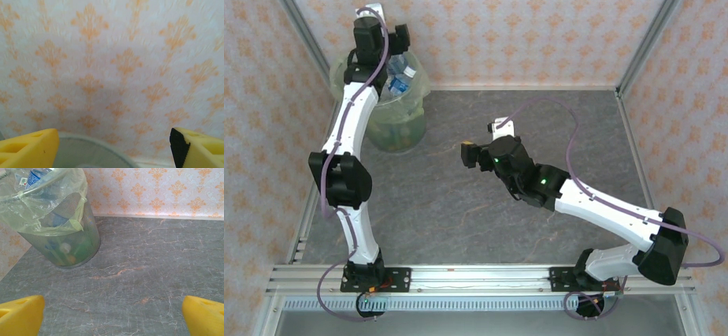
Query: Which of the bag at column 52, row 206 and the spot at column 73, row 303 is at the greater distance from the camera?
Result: spot at column 73, row 303
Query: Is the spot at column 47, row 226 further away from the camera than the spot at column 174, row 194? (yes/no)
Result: no
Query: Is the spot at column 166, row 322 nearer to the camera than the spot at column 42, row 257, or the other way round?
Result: spot at column 166, row 322
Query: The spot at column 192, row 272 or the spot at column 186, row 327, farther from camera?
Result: spot at column 192, row 272
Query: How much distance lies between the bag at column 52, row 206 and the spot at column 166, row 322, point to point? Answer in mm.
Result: 359
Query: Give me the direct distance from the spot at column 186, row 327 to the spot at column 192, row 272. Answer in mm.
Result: 146
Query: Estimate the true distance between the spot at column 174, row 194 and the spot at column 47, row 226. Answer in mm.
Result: 453
